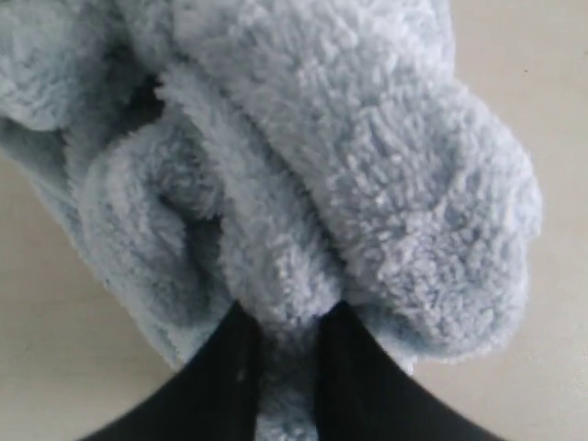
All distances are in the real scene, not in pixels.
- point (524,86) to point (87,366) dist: 0.232 m
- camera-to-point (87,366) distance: 0.168 m
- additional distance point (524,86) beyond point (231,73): 0.137 m
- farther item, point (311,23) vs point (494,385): Point (494,385)
